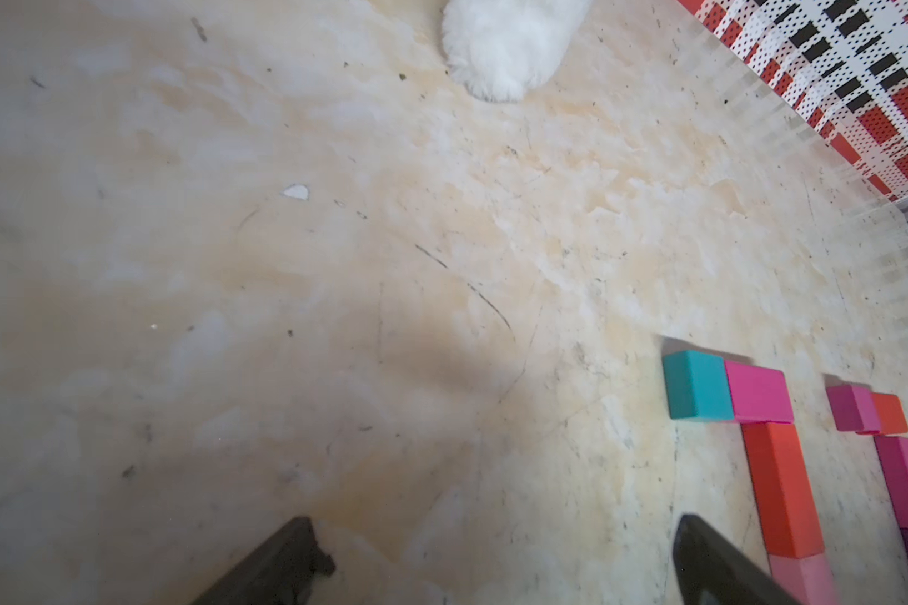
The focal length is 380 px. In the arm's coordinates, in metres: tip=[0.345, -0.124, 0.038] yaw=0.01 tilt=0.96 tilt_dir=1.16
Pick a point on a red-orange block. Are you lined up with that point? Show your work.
Red-orange block: at (792, 532)
Spot straight below the gripper: (447, 525)
Error right in the image ≈ 0.178 m
Error up in the image ≈ -0.010 m
Image right, in the arm's axes = (cos(yaw), sin(yaw)) = (cos(0.01), sin(0.01)) = (1.000, 0.010)
Image up, in the arm's axes = (-sin(yaw), cos(yaw)) = (-0.010, 1.000)
Move = error right × image right + error up × image up = 0.178 × (1.000, 0.010) + (-0.010) × (-0.010, 1.000) = (0.178, -0.008) m
New position = tip + move = (0.345, -0.124) + (0.178, -0.008) = (0.523, -0.132) m
Distance to move = √(0.178² + (-0.008)²) = 0.178 m
Lined up (within 0.02 m)? 0.178 ≥ 0.02, so no
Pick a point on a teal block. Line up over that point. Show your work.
Teal block: at (695, 375)
Spot straight below the gripper: (447, 525)
Error right in the image ≈ 0.117 m
Error up in the image ≈ 0.056 m
Image right, in the arm's axes = (cos(yaw), sin(yaw)) = (cos(0.01), sin(0.01)) = (1.000, 0.010)
Image up, in the arm's axes = (-sin(yaw), cos(yaw)) = (-0.010, 1.000)
Move = error right × image right + error up × image up = 0.117 × (1.000, 0.010) + 0.056 × (-0.010, 1.000) = (0.116, 0.057) m
New position = tip + move = (0.345, -0.124) + (0.116, 0.057) = (0.461, -0.067) m
Distance to move = √(0.116² + 0.057²) = 0.129 m
Already lined up (within 0.02 m)? 0.129 ≥ 0.02, so no
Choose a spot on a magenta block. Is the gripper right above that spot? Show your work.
Magenta block: at (758, 391)
Spot straight below the gripper: (447, 525)
Error right in the image ≈ 0.172 m
Error up in the image ≈ 0.054 m
Image right, in the arm's axes = (cos(yaw), sin(yaw)) = (cos(0.01), sin(0.01)) = (1.000, 0.010)
Image up, in the arm's axes = (-sin(yaw), cos(yaw)) = (-0.010, 1.000)
Move = error right × image right + error up × image up = 0.172 × (1.000, 0.010) + 0.054 × (-0.010, 1.000) = (0.171, 0.056) m
New position = tip + move = (0.345, -0.124) + (0.171, 0.056) = (0.516, -0.068) m
Distance to move = √(0.171² + 0.056²) = 0.180 m
Lined up (within 0.02 m)? 0.180 ≥ 0.02, so no
